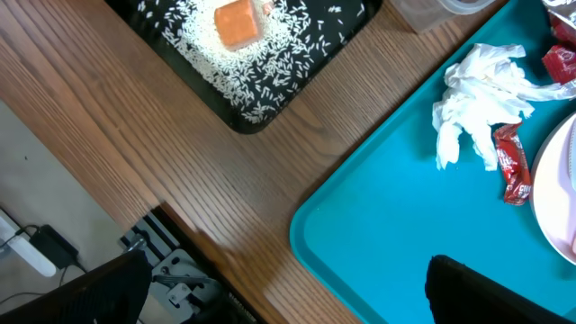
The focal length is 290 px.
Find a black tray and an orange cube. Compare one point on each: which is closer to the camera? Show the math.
Black tray: at (240, 118), depth ~ 31.4 cm
Orange cube: at (237, 22), depth ~ 27.4 cm
Compare the depths: 27.4 < 31.4
Answer: orange cube
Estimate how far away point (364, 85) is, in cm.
29.9
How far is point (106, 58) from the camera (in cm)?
32.2
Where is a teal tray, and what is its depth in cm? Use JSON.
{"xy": [397, 211], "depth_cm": 31.3}
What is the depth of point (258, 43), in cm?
29.9
